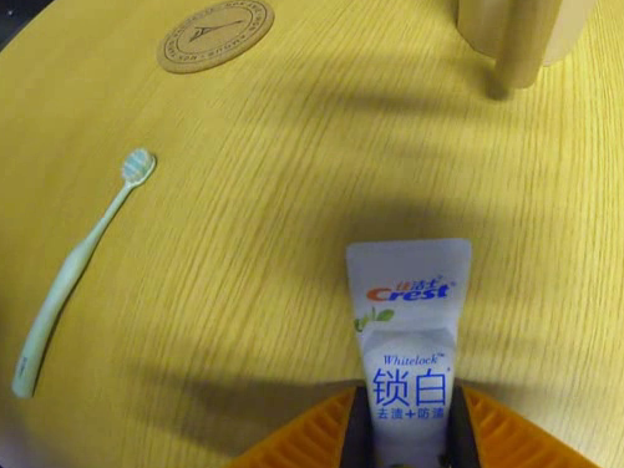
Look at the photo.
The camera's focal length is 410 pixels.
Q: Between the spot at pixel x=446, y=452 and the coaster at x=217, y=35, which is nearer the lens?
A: the spot at pixel x=446, y=452
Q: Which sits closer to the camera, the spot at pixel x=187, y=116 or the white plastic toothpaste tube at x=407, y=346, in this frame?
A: the white plastic toothpaste tube at x=407, y=346
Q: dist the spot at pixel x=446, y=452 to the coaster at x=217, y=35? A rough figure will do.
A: 31 cm
